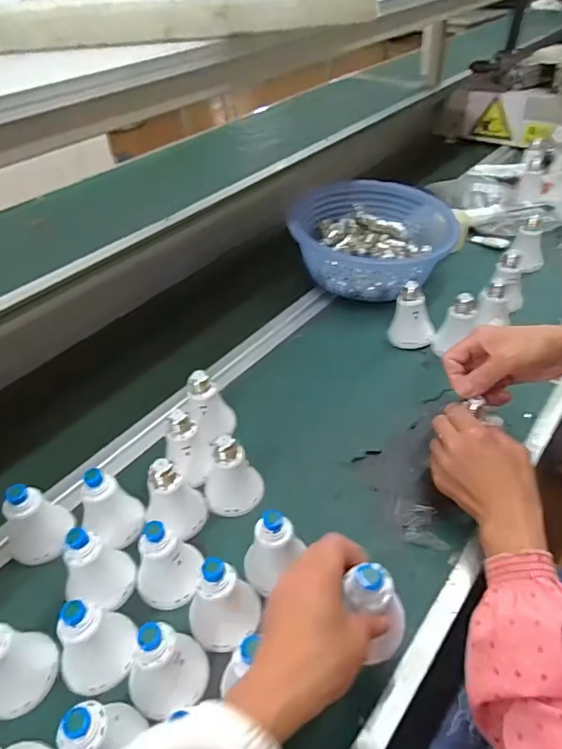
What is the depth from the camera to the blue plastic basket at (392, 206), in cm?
89.2
